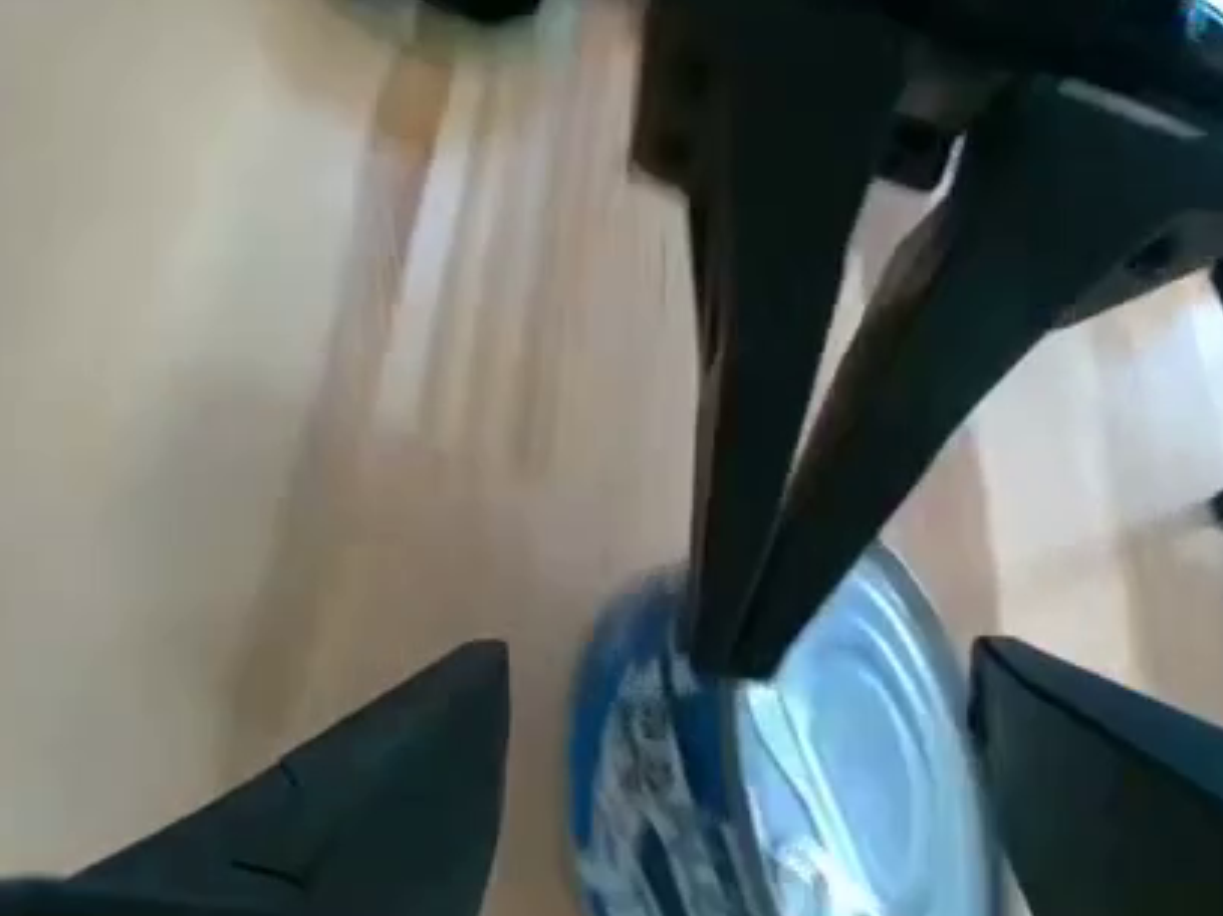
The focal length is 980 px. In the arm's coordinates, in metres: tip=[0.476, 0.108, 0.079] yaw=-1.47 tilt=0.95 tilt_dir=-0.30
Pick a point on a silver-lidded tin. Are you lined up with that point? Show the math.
Silver-lidded tin: at (784, 857)
Spot straight below the gripper: (638, 736)
Gap right in the picture: about 0.017 m
Gap up in the picture: about -0.016 m
Picture right, in the arm's axes = (cos(yaw), sin(yaw)) = (cos(-1.47), sin(-1.47)) = (0.101, -0.995)
Picture up, in the arm's axes = (-sin(yaw), cos(yaw)) = (0.995, 0.101)
Move = gap right * picture right + gap up * picture up = 0.017 * (0.101, -0.995) + (-0.016) * (0.995, 0.101) = (-0.014, -0.019) m
Target = tip + move = (0.476, 0.108) + (-0.014, -0.019) = (0.462, 0.089) m
Length of the move = sqrt((-0.014)^2 + (-0.019)^2) = 0.024 m
Lined up (within 0.02 m)? 0.024 >= 0.02, so no
